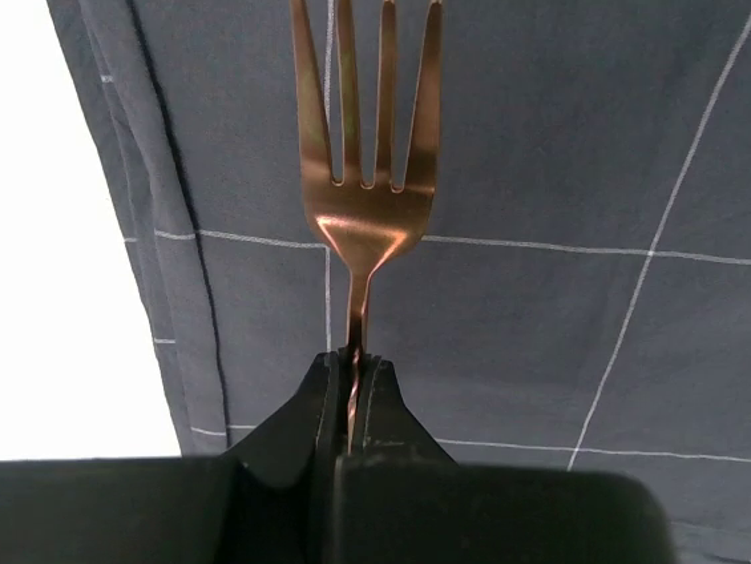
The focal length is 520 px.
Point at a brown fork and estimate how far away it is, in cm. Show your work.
Position in the image: (368, 222)
Edges: (306, 217), (430, 209)
Size in the image = √((430 − 306)² + (217 − 209)²) = 124 px
True size ≈ 2.9 cm
Depth = focal length × true size / size in the image = 520 × 2.9 / 124 = 12.2 cm
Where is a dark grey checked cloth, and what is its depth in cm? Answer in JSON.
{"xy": [590, 313], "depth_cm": 17.0}
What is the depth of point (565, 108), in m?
0.13
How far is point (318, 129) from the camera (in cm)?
11.6
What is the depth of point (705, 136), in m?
0.14
